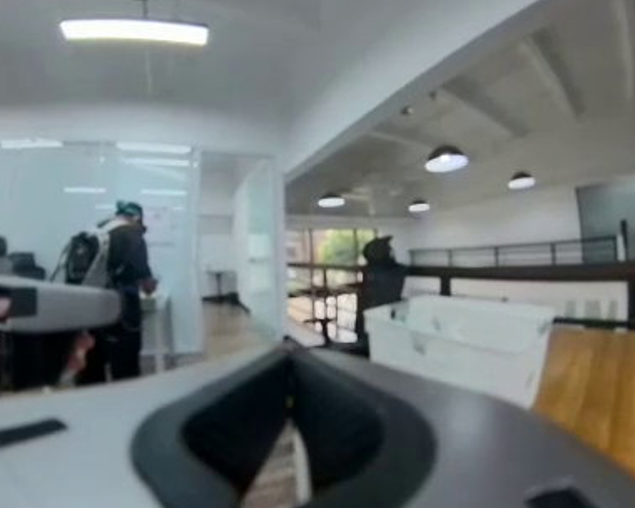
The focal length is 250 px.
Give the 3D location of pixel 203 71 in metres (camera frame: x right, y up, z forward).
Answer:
(-1.474, 2.410, 2.586)

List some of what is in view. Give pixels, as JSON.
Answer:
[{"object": "basket", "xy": [465, 343]}]

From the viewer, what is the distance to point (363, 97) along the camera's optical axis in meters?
1.76

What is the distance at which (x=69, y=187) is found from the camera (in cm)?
191.6

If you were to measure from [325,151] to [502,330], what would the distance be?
231.1 centimetres

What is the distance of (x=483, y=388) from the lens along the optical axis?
36.5 centimetres

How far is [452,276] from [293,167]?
7.345 ft

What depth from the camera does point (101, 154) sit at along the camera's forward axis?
207.1 centimetres

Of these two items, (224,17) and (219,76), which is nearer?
(224,17)

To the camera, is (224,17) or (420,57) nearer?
(420,57)

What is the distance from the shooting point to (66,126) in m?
1.83

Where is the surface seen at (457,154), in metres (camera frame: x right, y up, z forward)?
(1.784, 1.205, 2.848)

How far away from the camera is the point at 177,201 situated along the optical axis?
251.0 cm

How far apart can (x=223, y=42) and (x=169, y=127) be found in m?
1.26

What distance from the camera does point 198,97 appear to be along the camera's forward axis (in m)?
2.59

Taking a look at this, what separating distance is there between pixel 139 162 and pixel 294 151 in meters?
1.85

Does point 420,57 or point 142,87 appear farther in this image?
point 142,87

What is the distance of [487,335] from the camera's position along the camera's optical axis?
1.844ft
